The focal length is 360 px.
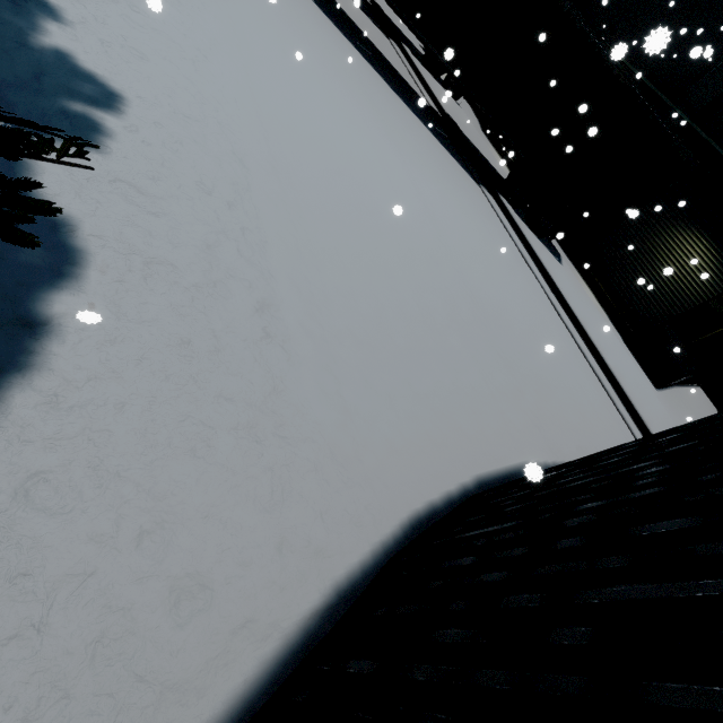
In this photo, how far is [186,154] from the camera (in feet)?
12.5

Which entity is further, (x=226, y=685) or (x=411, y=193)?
(x=411, y=193)

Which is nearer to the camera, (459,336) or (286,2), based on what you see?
(459,336)

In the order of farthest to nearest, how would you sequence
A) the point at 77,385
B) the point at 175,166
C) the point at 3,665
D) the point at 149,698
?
1. the point at 175,166
2. the point at 77,385
3. the point at 149,698
4. the point at 3,665

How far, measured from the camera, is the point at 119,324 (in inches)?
97.5

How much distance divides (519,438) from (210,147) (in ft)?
17.9

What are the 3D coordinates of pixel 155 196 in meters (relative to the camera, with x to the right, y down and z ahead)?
(-1.85, -1.49, 3.25)

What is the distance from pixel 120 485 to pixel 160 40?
5.58 m

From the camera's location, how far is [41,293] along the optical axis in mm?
2285

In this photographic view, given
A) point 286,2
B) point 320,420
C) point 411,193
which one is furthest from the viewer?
point 286,2

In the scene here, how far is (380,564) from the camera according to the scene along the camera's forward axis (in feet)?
9.14

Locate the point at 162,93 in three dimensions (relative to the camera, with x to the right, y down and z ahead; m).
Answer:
(-2.23, -3.01, 4.05)

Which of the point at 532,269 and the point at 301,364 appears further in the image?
the point at 532,269

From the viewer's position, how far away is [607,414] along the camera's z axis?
8.02 meters

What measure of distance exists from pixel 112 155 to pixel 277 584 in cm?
373

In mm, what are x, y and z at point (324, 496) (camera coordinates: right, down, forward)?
(-280, 1029, 2756)

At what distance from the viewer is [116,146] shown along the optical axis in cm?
326

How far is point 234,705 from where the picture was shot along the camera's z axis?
6.09ft

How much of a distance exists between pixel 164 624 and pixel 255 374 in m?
1.67

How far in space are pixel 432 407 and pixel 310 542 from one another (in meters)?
2.31

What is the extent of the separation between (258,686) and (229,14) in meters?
9.57

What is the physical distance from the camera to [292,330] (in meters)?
3.58

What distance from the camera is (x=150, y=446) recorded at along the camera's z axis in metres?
2.22
